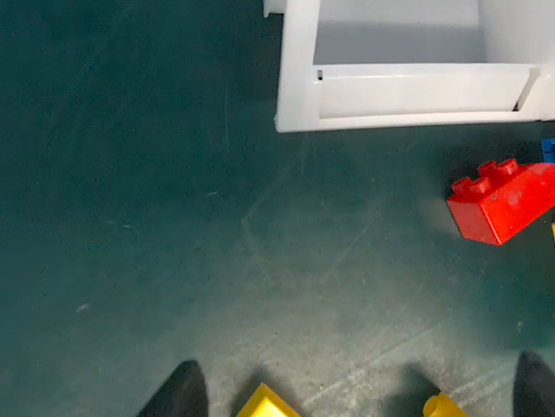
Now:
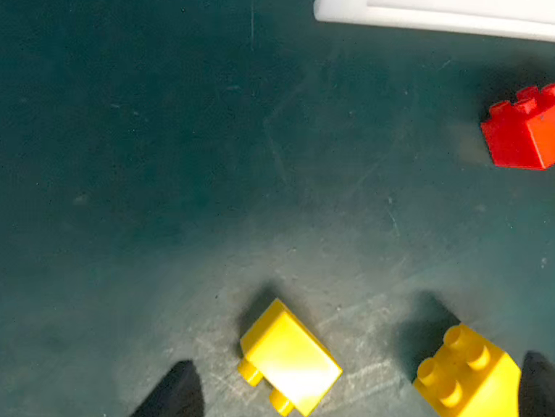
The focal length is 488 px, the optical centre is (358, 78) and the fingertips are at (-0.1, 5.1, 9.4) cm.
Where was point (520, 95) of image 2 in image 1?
[480, 171]
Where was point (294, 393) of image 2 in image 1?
out of view
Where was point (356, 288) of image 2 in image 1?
[337, 366]
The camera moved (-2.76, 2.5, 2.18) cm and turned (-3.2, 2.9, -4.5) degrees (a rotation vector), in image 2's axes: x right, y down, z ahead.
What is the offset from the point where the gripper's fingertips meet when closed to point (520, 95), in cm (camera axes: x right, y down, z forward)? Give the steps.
In image 1: (480, 171)
Lens distortion: small
With the camera's turn undone = (480, 171) rotated by (3.2, -2.9, 4.5) degrees = (447, 150)
Shift in x = 447 - 520 = -73 px
Pixels from centre = 447 - 358 = 89 px
Depth = (focal length × move right - pixels from centre × move ahead) / shift = (488 × (-2.76) - 89 × 2.18) / (-73) = (-1346.88 - 194.02) / (-73) = -1540.9 / (-73) = 21.1 cm
Right of the camera = (x - centre x) × depth / focal length = (520 - 358) × 21.1 / 488 = 7.0 cm
Down from the camera = (y - centre y) × depth / focal length = (95 - 78) × 21.1 / 488 = 0.7 cm
From the fingertips = (right, down, depth) - fingertips = (7.0, 0.7, 21.1) - (-0.1, 5.1, 9.4) = (7.1, -4.4, 11.7) cm
Would the fingertips close on that exact spot? no
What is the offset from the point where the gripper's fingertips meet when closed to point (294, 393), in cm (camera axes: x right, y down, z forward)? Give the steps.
In image 1: out of view, so can't triangulate
Estimated depth ≈ 16.8 cm
Right of the camera ≈ -2.2 cm
Down from the camera ≈ 10.1 cm
From the fingertips = (right, down, depth) - fingertips = (-2.2, 10.1, 16.8) - (-0.1, 5.1, 9.4) = (-2.1, 5.0, 7.4) cm
Would the fingertips close on that exact spot? no
